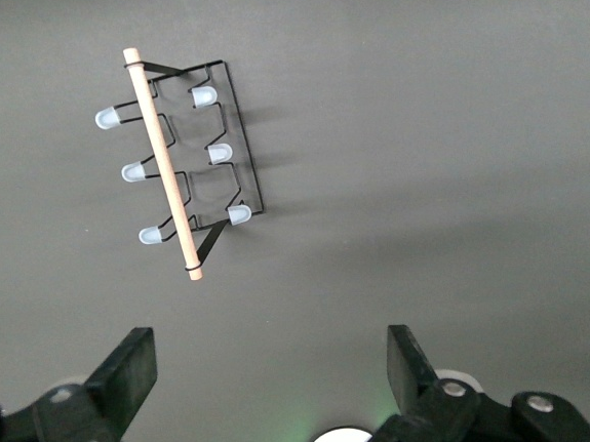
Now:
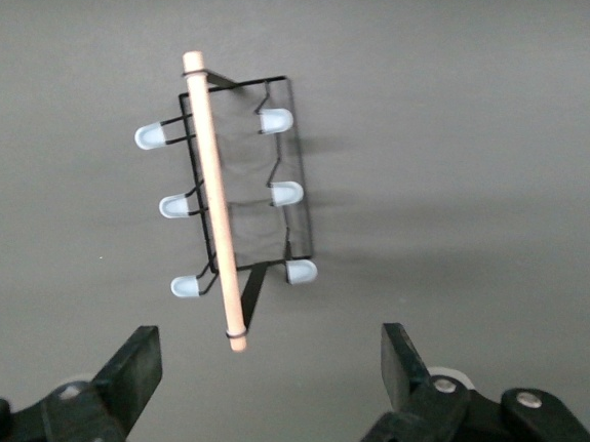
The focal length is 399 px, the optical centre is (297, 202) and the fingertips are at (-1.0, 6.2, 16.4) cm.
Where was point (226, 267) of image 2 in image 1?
[178, 215]
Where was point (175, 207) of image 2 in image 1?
[135, 173]
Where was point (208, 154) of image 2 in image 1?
[150, 127]
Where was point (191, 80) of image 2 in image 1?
[131, 71]
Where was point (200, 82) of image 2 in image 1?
[138, 72]
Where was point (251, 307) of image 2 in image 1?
[208, 249]
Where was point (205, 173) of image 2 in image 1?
[153, 144]
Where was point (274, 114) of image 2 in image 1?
[201, 91]
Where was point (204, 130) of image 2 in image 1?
[147, 110]
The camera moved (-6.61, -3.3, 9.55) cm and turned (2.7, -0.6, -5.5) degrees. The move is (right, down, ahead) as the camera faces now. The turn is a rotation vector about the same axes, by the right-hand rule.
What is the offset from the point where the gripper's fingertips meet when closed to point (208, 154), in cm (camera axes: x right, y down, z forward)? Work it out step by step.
Match in image 1: (150, 127)
Lens distortion: small
Corrected for the turn = (150, 127) rotated by (-2.7, 0.6, 5.5) degrees = (163, 133)
Parallax in x = 163 − 208 = -45 px
Pixels from centre = 163 − 297 = -134 px
Depth = (focal length × move right − pixels from centre × move ahead) / parallax = (399 × (-6.61) − (-134) × 9.55) / (-45) = (-2637.39 − (-1279.7)) / (-45) = -1357.69 / (-45) = 30.2 cm
Right of the camera = (x − centre x) × depth / focal length = (208 − 297) × 30.2 / 399 = -6.7 cm
Down from the camera = (y − centre y) × depth / focal length = (154 − 202) × 30.2 / 399 = -3.6 cm
From the fingertips = (right, down, depth) − fingertips = (-6.7, -3.6, 30.2) − (-1.0, 6.2, 16.4) = (-5.7, -9.8, 13.8) cm
Would the fingertips close on that exact spot? no
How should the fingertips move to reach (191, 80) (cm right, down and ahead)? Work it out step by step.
Match in image 1: (131, 71)
Lens distortion: small
Corrected for the turn = (131, 71) rotated by (-2.7, 0.6, 5.5) degrees = (150, 77)
Parallax in x = 150 − 191 = -41 px
Pixels from centre = 150 − 297 = -147 px
Depth = (focal length × move right − pixels from centre × move ahead) / parallax = (399 × (-6.61) − (-147) × 9.55) / (-41) = (-2637.39 − (-1403.85)) / (-41) = -1233.54 / (-41) = 30.1 cm
Right of the camera = (x − centre x) × depth / focal length = (191 − 297) × 30.1 / 399 = -8.0 cm
Down from the camera = (y − centre y) × depth / focal length = (80 − 202) × 30.1 / 399 = -9.2 cm
From the fingertips = (right, down, depth) − fingertips = (-8.0, -9.2, 30.1) − (-1.0, 6.2, 16.4) = (-7.0, -15.4, 13.7) cm
Would the fingertips close on that exact spot? no
